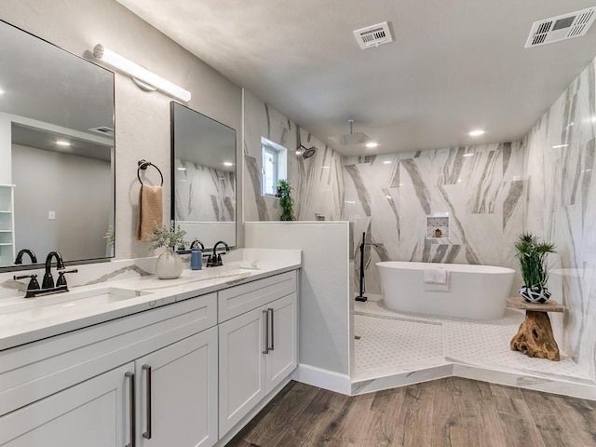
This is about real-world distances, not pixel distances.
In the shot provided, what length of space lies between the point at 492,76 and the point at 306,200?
2.25 m

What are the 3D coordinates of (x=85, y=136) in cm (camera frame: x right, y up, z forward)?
(-108, 44, 155)

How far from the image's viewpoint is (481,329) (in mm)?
3443

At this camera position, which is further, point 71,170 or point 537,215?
point 537,215

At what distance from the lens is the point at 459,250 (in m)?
4.71

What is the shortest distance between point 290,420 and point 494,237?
13.5 feet

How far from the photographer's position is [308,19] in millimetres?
1848

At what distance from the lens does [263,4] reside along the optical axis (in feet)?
5.66

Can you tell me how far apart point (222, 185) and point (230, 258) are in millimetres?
598

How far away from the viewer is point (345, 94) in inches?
112

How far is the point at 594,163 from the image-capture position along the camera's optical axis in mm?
2232

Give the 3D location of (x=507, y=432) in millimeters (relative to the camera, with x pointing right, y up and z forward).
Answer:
(1251, -1245, 1813)

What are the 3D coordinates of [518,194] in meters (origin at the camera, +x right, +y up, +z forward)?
(3.21, 0.43, 4.44)

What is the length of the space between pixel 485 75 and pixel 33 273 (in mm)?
3270

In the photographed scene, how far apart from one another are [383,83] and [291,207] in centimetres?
147

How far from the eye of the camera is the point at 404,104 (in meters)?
3.09

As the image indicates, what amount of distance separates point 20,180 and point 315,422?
2.02 m

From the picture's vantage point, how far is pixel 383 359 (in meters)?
2.61

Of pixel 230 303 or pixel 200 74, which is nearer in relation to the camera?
pixel 230 303

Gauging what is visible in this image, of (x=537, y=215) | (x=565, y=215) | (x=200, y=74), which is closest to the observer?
(x=200, y=74)

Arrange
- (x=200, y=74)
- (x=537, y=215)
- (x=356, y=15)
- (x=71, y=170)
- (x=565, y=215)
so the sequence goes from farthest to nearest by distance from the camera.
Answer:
(x=537, y=215)
(x=565, y=215)
(x=200, y=74)
(x=356, y=15)
(x=71, y=170)

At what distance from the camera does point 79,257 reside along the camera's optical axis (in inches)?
59.5
